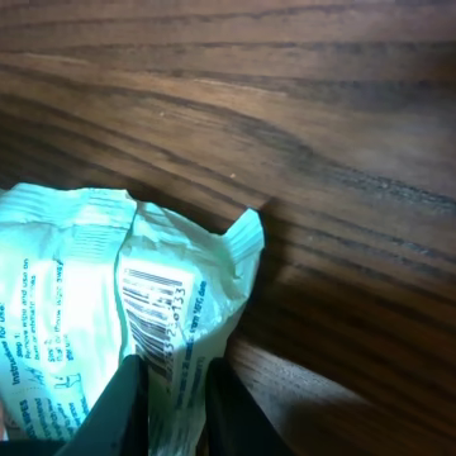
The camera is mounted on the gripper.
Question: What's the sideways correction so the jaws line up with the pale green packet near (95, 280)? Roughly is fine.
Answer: Left 21 millimeters

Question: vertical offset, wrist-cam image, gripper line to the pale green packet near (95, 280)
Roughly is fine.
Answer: Up 21 millimeters

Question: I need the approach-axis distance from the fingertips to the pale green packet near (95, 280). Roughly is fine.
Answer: Approx. 9 millimeters

